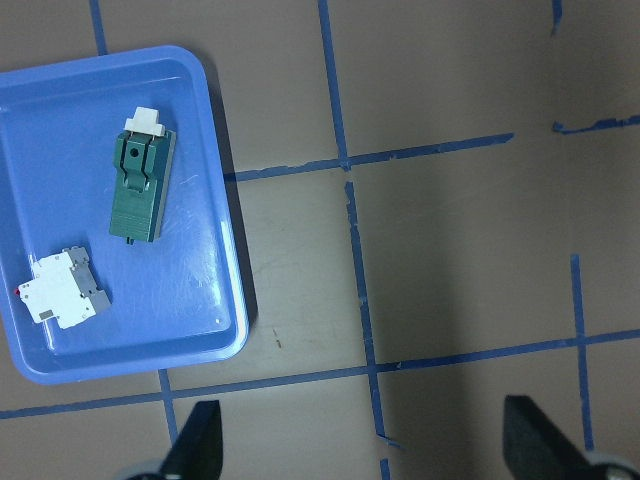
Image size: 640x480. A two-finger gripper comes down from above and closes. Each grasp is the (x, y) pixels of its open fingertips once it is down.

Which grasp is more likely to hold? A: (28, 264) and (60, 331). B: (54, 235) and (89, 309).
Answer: A

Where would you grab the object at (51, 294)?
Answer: [[47, 252], [82, 325]]

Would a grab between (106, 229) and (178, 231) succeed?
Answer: No

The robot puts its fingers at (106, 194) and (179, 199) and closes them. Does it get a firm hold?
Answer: Yes

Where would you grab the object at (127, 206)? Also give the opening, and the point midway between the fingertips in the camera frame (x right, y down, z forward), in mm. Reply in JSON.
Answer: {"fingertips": [[103, 162], [184, 187]], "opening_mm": 90, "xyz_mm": [-192, -68, 492]}

